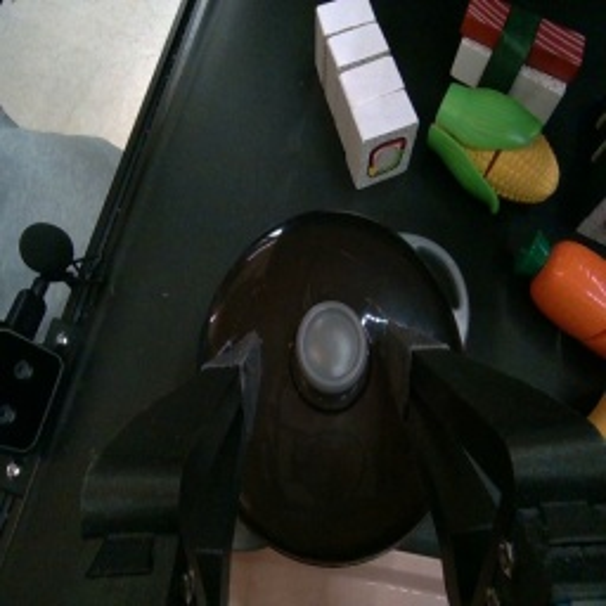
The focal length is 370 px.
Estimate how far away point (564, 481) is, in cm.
7.1
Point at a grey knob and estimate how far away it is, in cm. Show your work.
Location: (330, 351)
Endpoints: (294, 351), (368, 351)
Span in pixels = 368 - 294 = 74 px
Real span ≈ 3.2 cm
Depth = focal length · real span / span in pixels = 370 · 3.2 / 74 = 16.0 cm
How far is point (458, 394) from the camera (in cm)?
9.1
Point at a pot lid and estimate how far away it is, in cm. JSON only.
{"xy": [330, 370], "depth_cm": 16.0}
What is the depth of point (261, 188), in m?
0.298
